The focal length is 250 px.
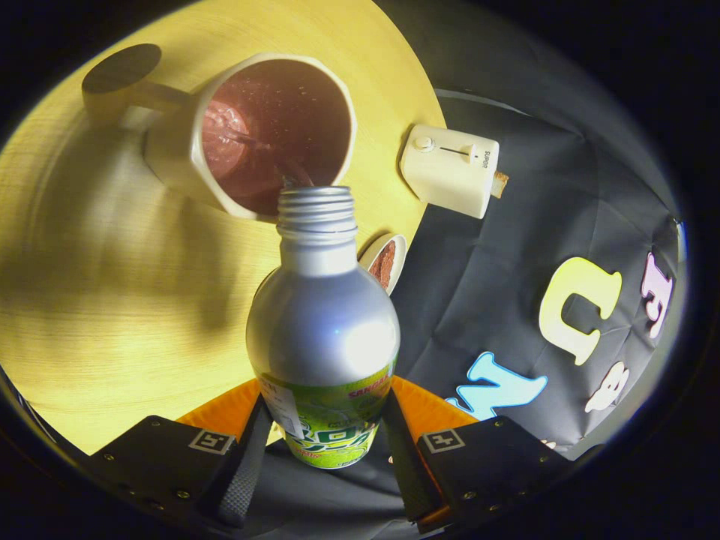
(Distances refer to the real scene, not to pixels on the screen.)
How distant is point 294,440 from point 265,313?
3.68 inches

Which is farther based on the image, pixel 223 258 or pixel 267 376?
pixel 223 258

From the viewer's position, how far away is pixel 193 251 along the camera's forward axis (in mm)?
183

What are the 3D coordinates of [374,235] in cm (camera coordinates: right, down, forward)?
(3.0, -7.9, 48.3)

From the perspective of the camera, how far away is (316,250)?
7.9cm

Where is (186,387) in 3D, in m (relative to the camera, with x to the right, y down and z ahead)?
(-0.211, 0.168, 0.215)

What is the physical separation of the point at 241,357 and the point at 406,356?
53.0cm

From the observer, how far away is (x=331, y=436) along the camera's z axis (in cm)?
9.2

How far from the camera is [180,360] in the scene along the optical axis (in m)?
0.201

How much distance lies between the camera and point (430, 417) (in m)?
0.089

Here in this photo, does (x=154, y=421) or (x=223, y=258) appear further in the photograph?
(x=223, y=258)

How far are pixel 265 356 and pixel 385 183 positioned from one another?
428 millimetres

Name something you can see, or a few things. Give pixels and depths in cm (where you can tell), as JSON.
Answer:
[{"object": "dark round coaster", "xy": [122, 67]}, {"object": "small round dish", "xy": [385, 262], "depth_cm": 52.4}, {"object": "cream toaster", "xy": [451, 169], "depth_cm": 36.3}, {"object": "cup", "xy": [250, 135]}, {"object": "bottle", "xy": [323, 330], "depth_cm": 7.6}, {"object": "round wooden table", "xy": [97, 300]}]

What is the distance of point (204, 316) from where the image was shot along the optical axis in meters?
0.216

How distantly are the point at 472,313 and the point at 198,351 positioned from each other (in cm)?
66.1

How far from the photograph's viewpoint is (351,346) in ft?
0.257

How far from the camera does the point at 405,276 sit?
2.421 ft
